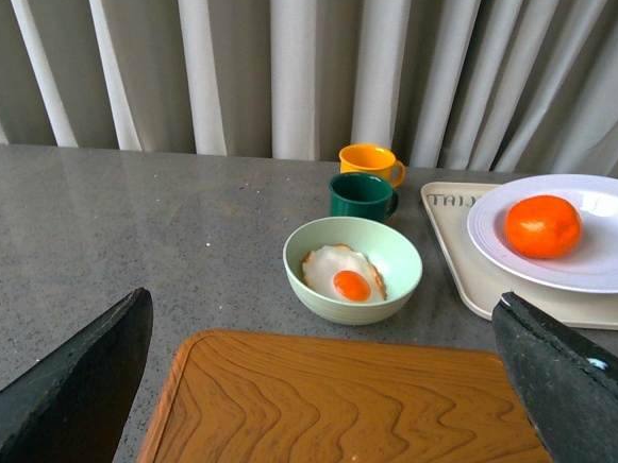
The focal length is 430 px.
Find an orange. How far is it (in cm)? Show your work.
Pixel: (543, 224)
Endpoints: (543, 194), (543, 257)
Span in pixels = 257 - 194 = 63 px
Actual span ≈ 7.3 cm
Depth = focal length × actual span / span in pixels = 430 × 7.3 / 63 = 49.8 cm
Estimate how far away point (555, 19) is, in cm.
55.5
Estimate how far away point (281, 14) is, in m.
0.564
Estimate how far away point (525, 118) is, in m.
0.638
